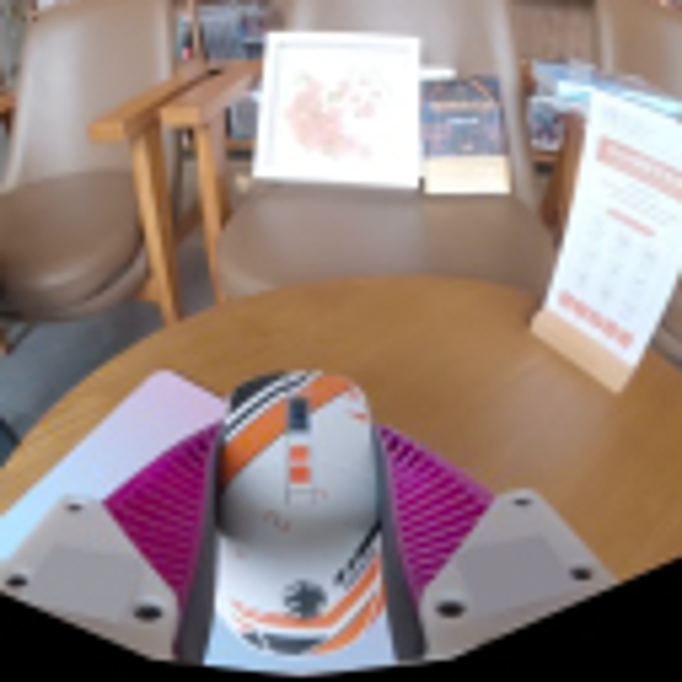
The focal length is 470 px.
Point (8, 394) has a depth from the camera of 39 in.
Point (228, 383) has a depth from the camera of 14 in.
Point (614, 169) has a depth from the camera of 11 in.
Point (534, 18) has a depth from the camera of 58 in.
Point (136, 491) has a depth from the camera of 4 in.
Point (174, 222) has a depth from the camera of 34 in.
